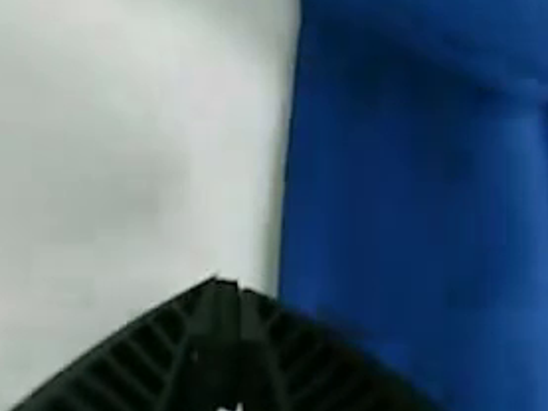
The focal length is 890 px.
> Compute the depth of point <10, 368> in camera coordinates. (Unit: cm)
Around 14.9cm
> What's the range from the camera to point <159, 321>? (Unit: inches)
Around 4.7in
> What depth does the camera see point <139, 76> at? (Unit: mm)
Around 135mm
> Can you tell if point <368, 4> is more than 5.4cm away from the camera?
Yes
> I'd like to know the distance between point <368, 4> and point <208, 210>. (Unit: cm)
Around 4.0cm
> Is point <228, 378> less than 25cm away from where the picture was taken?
Yes
